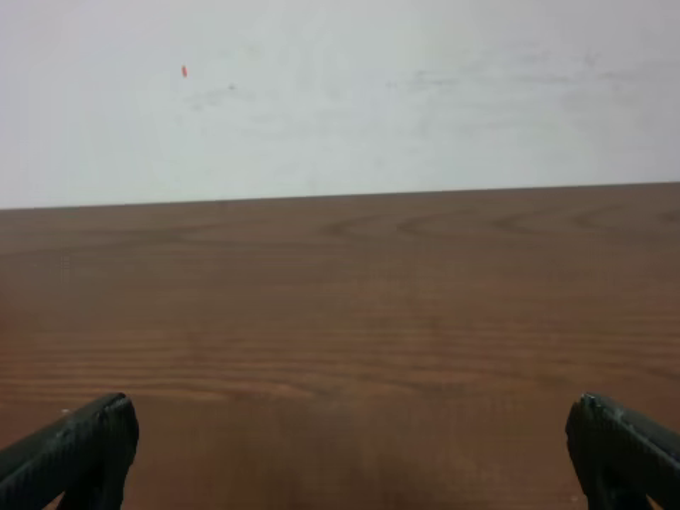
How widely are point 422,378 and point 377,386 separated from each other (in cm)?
3.3

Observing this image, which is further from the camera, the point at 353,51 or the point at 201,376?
the point at 353,51

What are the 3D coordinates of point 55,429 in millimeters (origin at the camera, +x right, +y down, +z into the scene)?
(-46, 28, 75)

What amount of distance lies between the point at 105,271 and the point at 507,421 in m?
0.409

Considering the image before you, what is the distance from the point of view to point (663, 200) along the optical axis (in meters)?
0.564

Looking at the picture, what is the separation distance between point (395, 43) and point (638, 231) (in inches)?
13.72

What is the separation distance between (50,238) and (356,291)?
1.265 feet

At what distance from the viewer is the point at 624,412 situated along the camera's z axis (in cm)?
7.9

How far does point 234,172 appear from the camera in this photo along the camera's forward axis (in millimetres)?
611

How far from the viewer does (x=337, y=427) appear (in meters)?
0.296

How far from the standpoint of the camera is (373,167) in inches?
23.94

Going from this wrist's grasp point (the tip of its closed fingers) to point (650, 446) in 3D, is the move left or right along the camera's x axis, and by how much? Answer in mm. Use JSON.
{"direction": "right", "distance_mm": 46}

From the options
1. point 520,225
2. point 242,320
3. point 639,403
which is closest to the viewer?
point 639,403

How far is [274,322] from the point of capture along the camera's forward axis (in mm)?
394

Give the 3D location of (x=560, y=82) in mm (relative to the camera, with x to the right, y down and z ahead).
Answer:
(271, -212, 554)

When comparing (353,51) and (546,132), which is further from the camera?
(546,132)

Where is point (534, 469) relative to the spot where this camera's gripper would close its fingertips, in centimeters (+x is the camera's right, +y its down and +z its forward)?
(11.1, 9.1, 16.7)

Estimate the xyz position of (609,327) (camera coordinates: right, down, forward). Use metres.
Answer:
(0.218, 0.059, 0.362)

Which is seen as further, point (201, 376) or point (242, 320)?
point (242, 320)

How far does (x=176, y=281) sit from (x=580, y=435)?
0.423m

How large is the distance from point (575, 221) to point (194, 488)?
1.562 feet

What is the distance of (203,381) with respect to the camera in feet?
1.111

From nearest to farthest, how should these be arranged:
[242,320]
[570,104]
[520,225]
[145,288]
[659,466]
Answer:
[659,466], [242,320], [145,288], [520,225], [570,104]

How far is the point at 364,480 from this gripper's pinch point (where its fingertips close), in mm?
194

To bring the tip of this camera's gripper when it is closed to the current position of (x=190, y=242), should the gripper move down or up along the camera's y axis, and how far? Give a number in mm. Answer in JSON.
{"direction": "up", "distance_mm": 48}

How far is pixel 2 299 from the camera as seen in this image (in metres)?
0.448

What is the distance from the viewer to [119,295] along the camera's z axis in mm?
441
